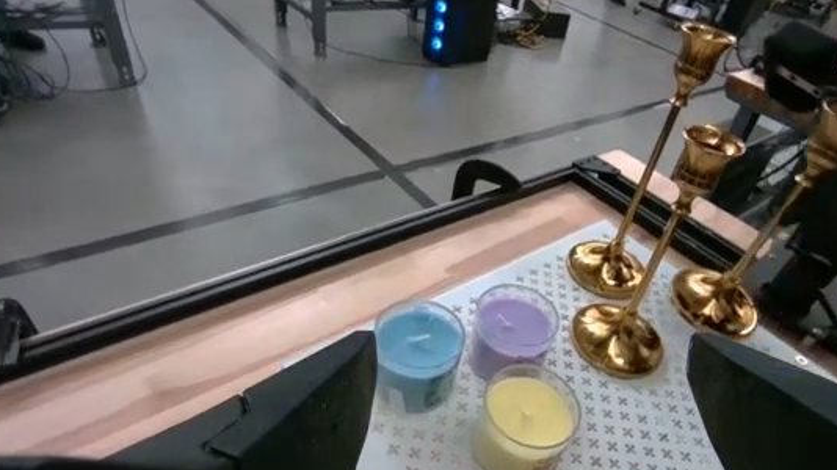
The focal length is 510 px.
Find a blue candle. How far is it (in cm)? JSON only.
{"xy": [420, 331], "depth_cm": 29.0}
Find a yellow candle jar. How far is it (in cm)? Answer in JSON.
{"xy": [529, 423], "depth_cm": 25.3}
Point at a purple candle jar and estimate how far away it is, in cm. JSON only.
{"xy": [518, 314], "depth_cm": 31.4}
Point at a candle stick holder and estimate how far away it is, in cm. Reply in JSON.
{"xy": [604, 268], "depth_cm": 41.1}
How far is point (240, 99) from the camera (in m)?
2.702
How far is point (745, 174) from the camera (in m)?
2.041
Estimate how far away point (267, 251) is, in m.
1.837
